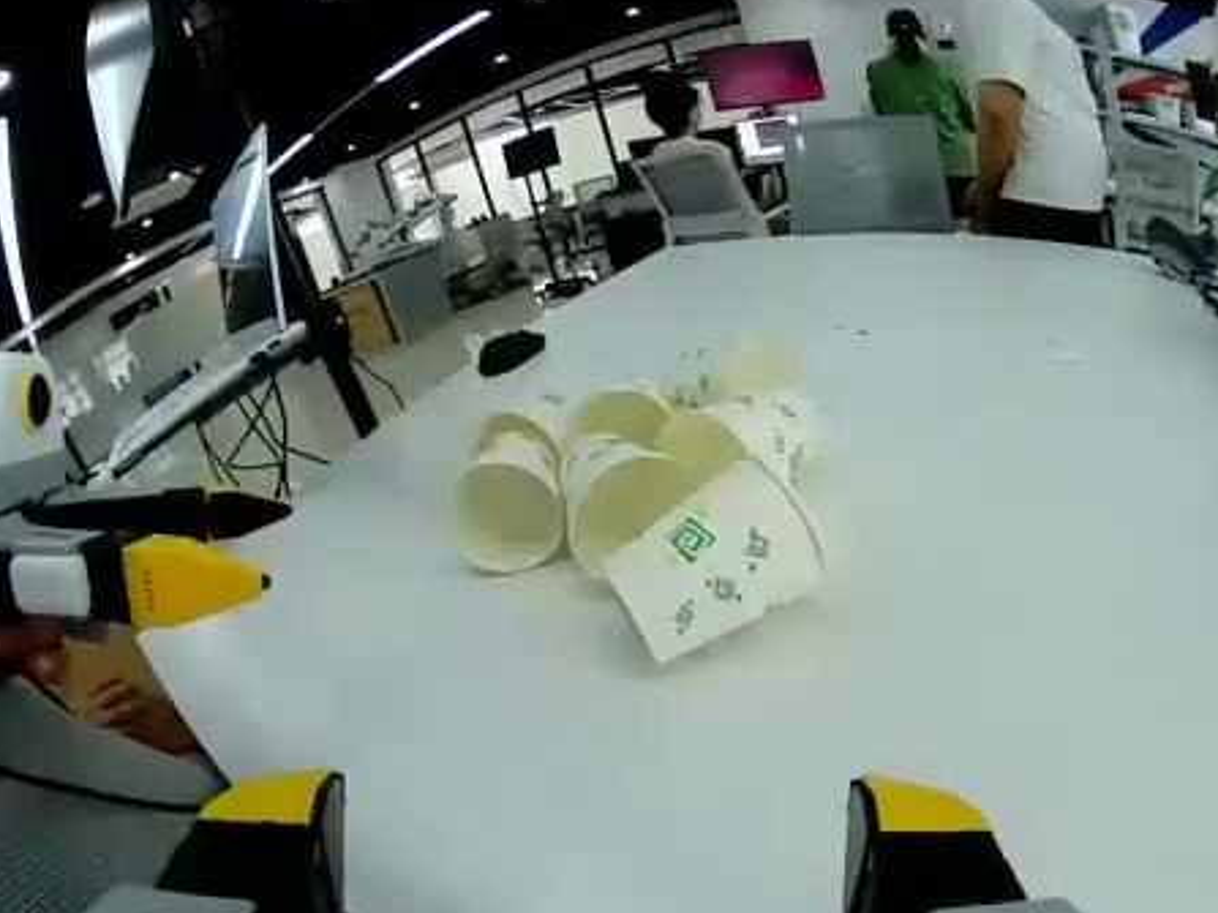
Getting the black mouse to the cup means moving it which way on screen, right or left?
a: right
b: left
a
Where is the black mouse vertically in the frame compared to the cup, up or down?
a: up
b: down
a
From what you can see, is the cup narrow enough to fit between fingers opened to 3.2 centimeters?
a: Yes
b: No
b
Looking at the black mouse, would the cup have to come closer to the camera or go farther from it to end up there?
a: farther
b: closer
a
